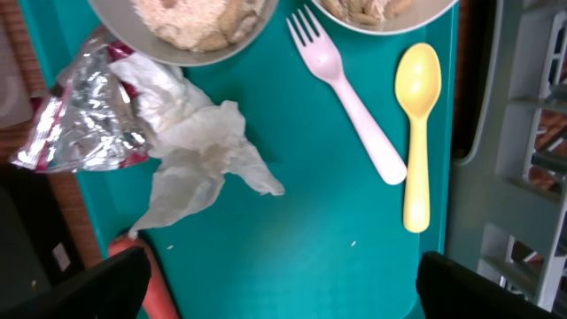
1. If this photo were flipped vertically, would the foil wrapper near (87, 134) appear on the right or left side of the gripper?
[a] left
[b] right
a
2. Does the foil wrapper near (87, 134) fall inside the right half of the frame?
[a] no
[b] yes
a
